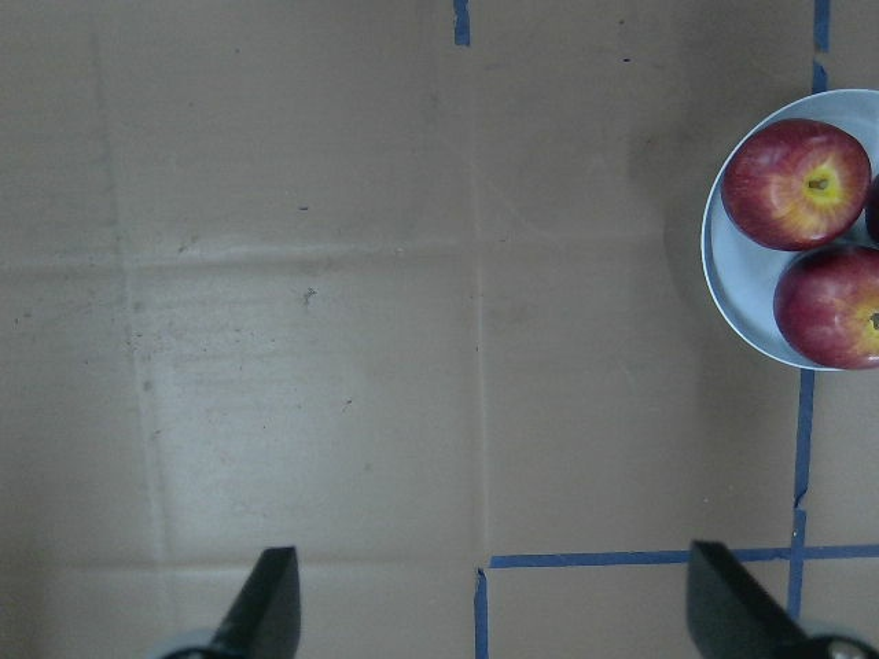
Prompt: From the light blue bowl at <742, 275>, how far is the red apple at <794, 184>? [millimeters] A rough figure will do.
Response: 82 millimeters

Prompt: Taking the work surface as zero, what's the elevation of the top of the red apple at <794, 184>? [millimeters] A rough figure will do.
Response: 74 millimeters

